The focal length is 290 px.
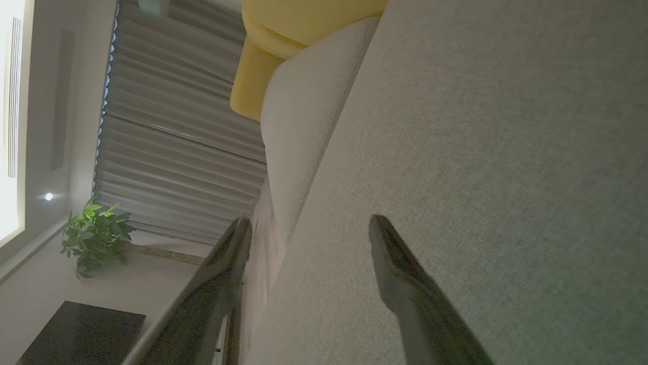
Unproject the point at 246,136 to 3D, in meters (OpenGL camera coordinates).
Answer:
(-1.015, 0.594, -3.777)

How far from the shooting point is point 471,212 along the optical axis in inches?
6.36

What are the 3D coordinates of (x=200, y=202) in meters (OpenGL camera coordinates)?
(-1.723, -0.276, -3.952)

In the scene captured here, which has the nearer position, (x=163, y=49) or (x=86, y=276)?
(x=86, y=276)

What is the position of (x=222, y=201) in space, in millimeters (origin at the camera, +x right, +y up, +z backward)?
(-1433, -271, -4015)

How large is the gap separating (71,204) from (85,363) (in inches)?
96.89

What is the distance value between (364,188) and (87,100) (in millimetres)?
4217

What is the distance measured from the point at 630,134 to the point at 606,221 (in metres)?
0.034

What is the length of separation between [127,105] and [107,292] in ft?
7.072

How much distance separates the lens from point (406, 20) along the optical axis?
0.311m

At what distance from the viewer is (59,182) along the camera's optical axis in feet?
10.854

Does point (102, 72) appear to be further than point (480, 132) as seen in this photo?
Yes

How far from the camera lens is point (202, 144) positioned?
3705mm

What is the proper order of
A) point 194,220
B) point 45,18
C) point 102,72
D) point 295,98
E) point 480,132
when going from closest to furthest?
point 480,132 < point 295,98 < point 45,18 < point 102,72 < point 194,220

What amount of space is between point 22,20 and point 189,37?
5.067ft

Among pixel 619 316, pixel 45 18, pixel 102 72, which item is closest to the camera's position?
pixel 619 316

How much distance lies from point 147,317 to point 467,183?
10.916 feet

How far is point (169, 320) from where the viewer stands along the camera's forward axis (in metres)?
0.061

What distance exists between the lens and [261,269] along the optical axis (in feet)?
8.155

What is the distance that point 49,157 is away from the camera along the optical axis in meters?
3.039

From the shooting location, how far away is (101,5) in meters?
3.002

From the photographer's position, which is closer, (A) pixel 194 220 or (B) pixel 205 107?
(B) pixel 205 107

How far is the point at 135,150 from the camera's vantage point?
11.697 ft
